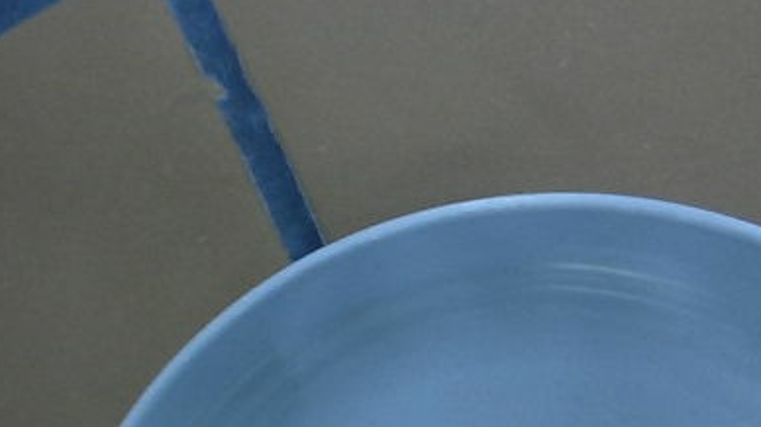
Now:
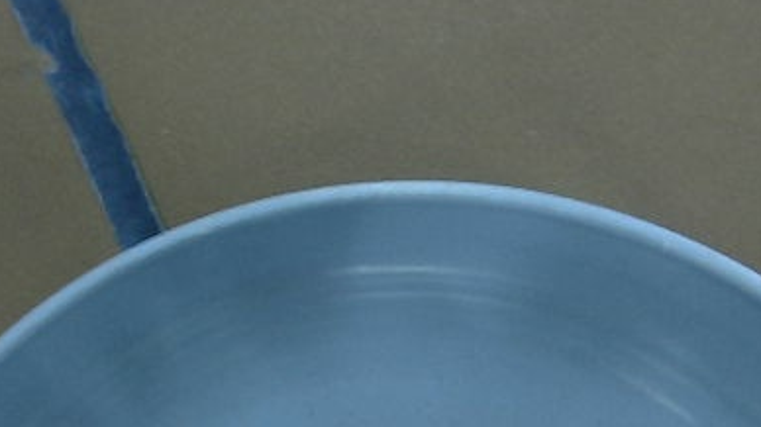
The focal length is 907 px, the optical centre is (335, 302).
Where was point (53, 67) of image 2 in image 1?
[224, 95]
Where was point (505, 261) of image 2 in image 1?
[628, 258]
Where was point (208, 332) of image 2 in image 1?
[369, 321]
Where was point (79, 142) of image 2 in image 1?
[247, 158]
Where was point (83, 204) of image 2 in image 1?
[252, 212]
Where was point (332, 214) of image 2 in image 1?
[481, 220]
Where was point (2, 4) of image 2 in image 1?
[178, 41]
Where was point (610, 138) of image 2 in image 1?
[717, 148]
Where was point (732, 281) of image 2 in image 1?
out of view
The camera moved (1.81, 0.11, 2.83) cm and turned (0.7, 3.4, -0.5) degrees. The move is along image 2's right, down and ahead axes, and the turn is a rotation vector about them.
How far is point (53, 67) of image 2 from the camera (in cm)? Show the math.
In image 1: (224, 95)
Lens distortion: small
With the camera's turn undone = (224, 95) rotated by (-0.7, -3.4, 0.5) degrees = (171, 104)
Shift in x = 171 - 53 = 118 px
Pixels from centre = 171 - 335 = -164 px
Depth = (focal length * move right - pixels from centre * move ahead) / shift = (907 * 1.81 - (-164) * 2.83) / 118 = (1641.67 - (-464.12)) / 118 = 2105.79 / 118 = 17.8 cm
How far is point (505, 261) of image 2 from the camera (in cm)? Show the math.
In image 1: (628, 258)
Lens distortion: small
With the camera's turn undone = (628, 258) rotated by (-0.7, -3.4, 0.5) degrees = (570, 272)
Shift in x = 570 - 505 = 65 px
Pixels from centre = 570 - 335 = 235 px
Depth = (focal length * move right - pixels from centre * move ahead) / shift = (907 * 1.81 - 235 * 2.83) / 65 = (1641.67 - 665.05) / 65 = 976.62 / 65 = 15.0 cm
